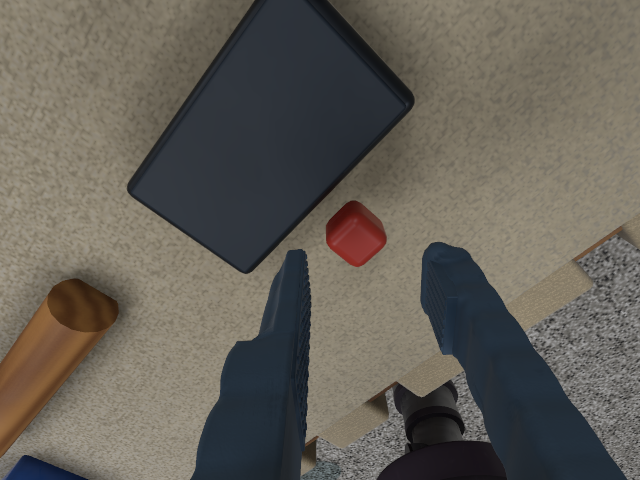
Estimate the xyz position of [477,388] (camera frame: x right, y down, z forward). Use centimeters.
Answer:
(5.7, 5.4, 13.4)

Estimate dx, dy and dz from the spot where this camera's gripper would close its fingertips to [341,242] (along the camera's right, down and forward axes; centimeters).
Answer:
(2.0, -1.9, 4.4)

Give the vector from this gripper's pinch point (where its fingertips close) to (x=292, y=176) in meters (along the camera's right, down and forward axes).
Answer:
(-0.012, -0.062, 0.042)

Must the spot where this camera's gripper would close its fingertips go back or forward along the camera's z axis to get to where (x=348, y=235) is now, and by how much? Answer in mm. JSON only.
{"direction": "forward", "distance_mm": 42}

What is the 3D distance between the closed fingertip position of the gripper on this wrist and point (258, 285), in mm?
164

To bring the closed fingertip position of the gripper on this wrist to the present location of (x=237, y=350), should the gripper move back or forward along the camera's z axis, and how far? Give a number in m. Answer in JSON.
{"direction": "back", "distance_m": 0.078}

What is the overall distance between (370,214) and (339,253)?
0.035 meters

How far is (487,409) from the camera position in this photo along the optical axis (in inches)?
4.90

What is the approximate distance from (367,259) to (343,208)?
1.55 inches

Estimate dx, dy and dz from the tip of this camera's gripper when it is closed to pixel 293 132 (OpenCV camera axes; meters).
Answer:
(-0.011, -0.087, 0.028)

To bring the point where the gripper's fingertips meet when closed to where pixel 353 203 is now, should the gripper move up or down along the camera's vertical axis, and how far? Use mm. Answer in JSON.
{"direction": "up", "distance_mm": 46}

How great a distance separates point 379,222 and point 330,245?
0.039 meters

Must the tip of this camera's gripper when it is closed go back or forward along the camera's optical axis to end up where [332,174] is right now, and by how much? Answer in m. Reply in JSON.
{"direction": "forward", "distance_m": 0.041}

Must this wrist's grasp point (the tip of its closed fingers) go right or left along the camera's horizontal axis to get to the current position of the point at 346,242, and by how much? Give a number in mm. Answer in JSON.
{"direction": "right", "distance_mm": 23}

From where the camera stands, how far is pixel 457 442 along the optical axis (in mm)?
603

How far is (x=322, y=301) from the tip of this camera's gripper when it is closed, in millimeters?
168

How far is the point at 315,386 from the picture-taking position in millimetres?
424

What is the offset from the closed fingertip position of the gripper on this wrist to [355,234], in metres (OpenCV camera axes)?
(0.029, -0.024, 0.041)

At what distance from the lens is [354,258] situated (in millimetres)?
253

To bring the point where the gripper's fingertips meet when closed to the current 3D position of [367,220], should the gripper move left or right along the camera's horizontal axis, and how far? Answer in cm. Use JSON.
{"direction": "right", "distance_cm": 3.7}
